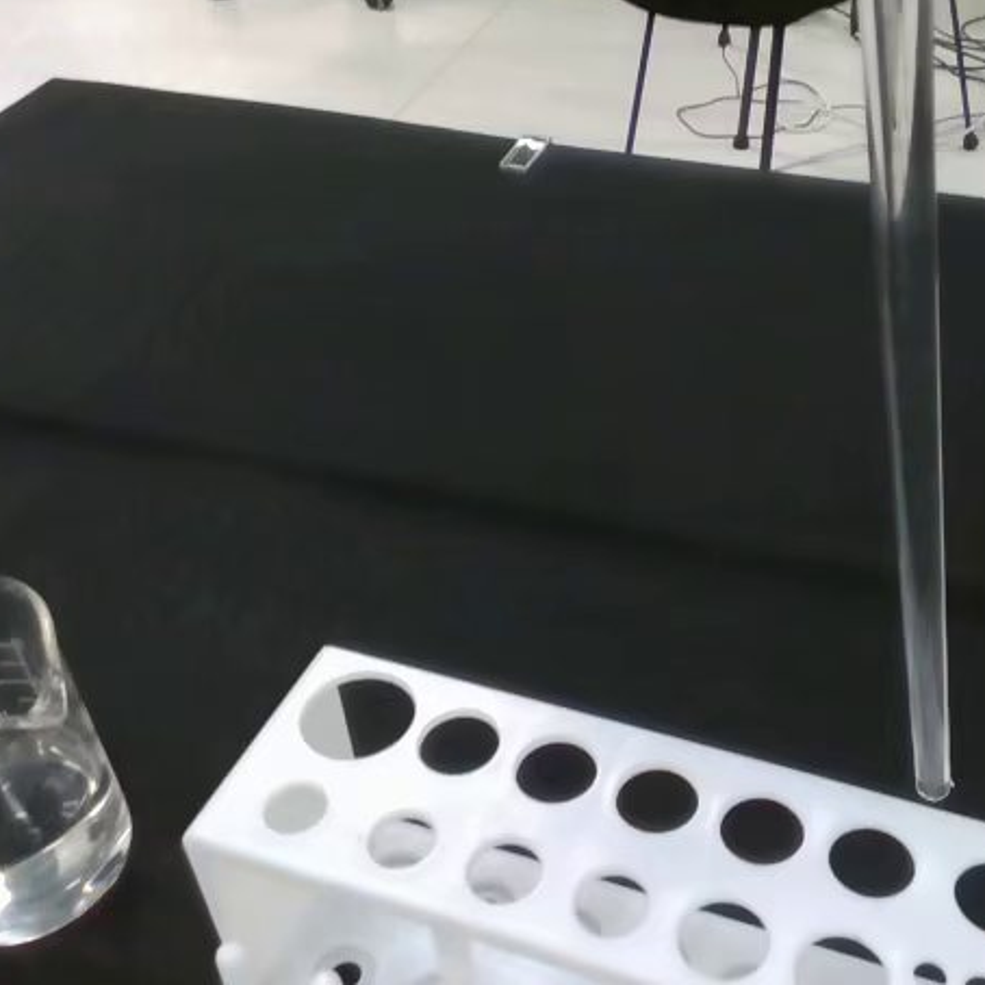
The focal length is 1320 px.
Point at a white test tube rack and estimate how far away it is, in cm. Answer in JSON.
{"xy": [625, 858], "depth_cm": 33.5}
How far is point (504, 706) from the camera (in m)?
0.37
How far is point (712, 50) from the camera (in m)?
2.75
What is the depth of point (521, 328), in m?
0.68
